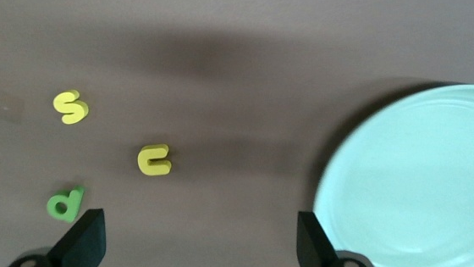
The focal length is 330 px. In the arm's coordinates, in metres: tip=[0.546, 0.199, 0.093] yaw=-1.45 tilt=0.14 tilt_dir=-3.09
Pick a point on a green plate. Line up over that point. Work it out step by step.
Green plate: pixel (419, 184)
Going straight down, the gripper lands at: (212, 142)
Offset right in the picture ~ 0.171 m
Offset up in the picture ~ -0.038 m
Picture right, in the arm's axes = (cos(yaw), sin(yaw)) = (cos(-1.45), sin(-1.45)) = (0.121, -0.993)
Picture up, in the arm's axes = (-sin(yaw), cos(yaw)) = (0.993, 0.121)
Move = offset right * picture right + offset up * picture up = 0.171 * (0.121, -0.993) + (-0.038) * (0.993, 0.121) = (-0.017, -0.174) m
Goal = tip + move = (0.546, 0.199) + (-0.017, -0.174) = (0.529, 0.025) m
Distance to move = sqrt((-0.017)**2 + (-0.174)**2) = 0.175 m
Already lined up (within 0.02 m)? 0.175 >= 0.02, so no
